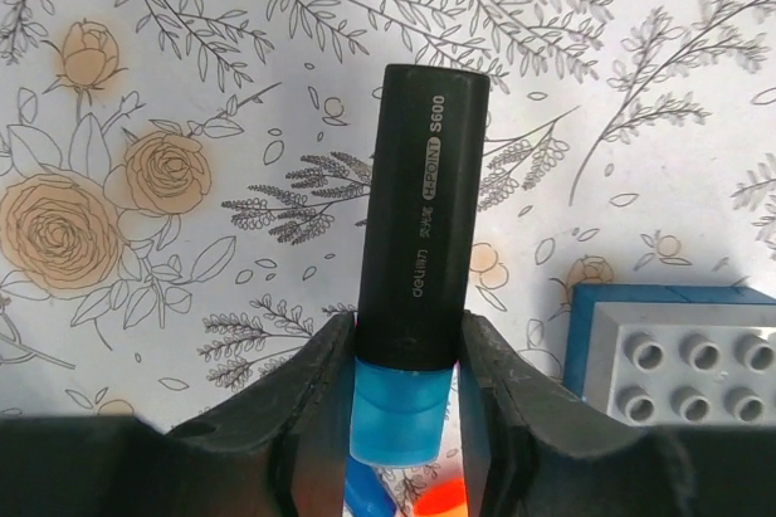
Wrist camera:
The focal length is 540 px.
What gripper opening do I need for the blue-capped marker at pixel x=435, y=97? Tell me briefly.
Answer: Looks like 2.5 cm.
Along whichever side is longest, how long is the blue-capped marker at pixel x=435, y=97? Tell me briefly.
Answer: Roughly 10.1 cm at its longest.
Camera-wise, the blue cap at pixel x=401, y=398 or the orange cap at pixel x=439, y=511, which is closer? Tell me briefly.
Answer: The blue cap is in front.
